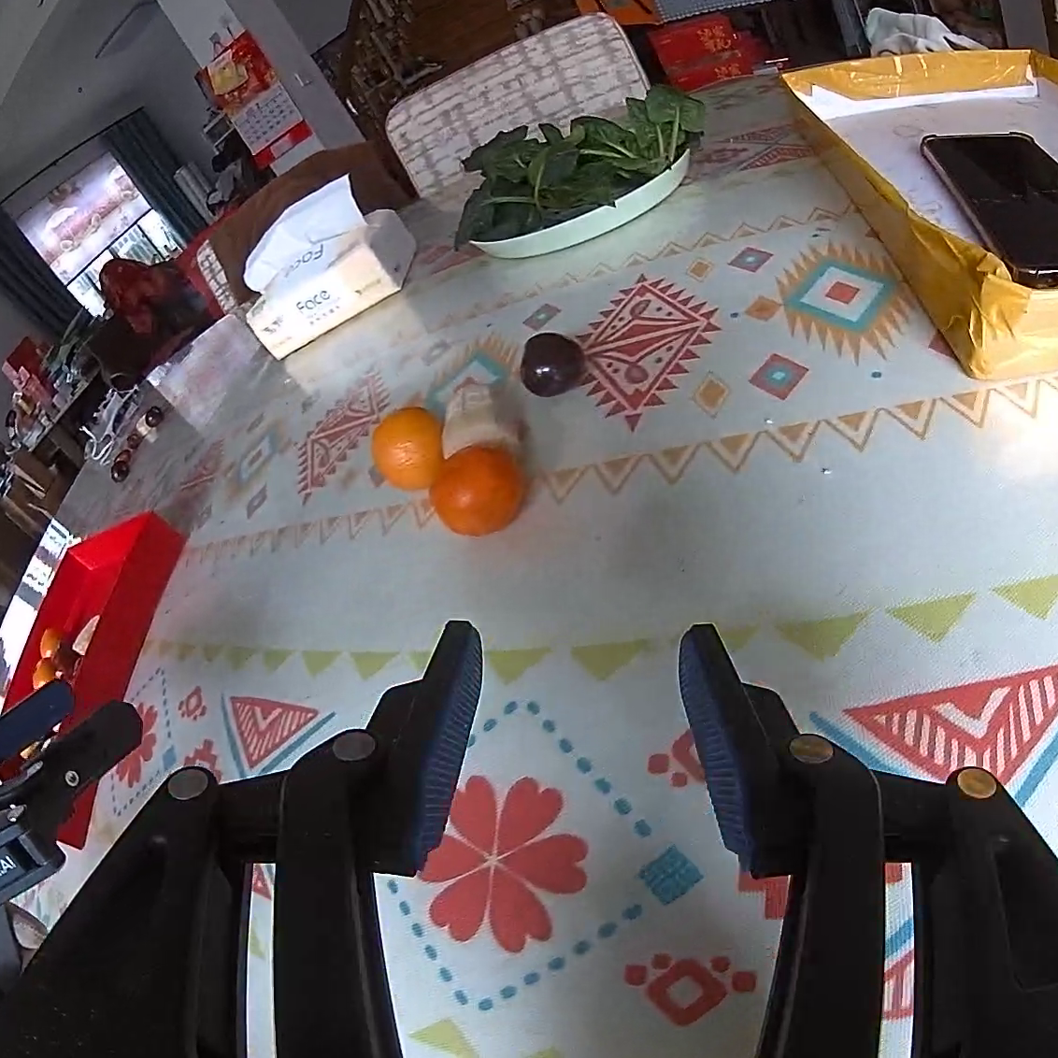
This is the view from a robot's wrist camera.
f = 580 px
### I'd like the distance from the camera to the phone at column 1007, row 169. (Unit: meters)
0.199 meters

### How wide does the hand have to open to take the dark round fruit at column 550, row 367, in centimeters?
2.7 centimeters

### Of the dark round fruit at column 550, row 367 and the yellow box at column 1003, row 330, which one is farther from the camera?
the dark round fruit

